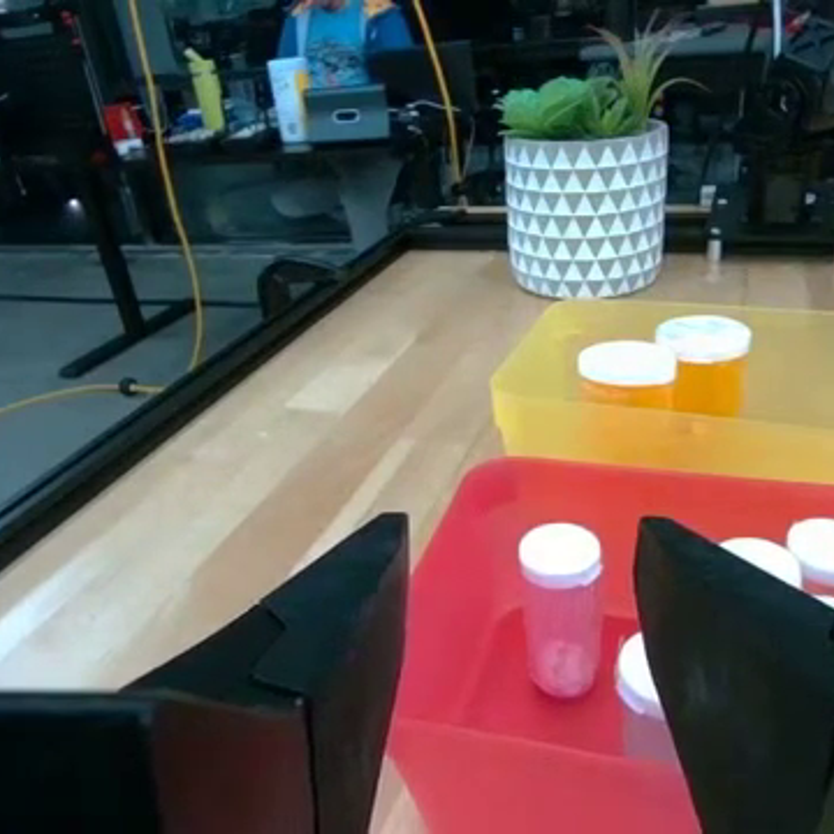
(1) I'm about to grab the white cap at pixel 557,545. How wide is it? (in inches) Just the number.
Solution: 1.0
